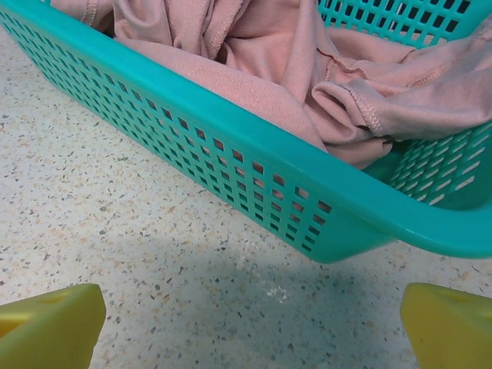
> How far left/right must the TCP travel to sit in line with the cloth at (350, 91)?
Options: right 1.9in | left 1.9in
right 1.9in
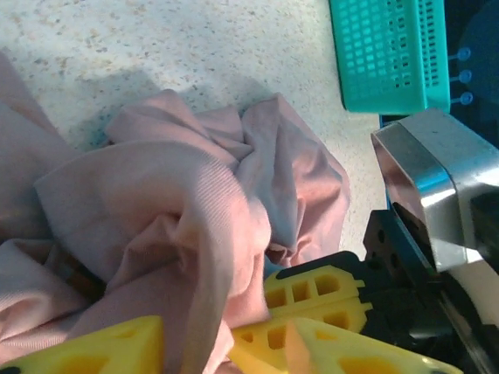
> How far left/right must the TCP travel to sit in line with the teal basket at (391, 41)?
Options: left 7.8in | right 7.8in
right 7.8in
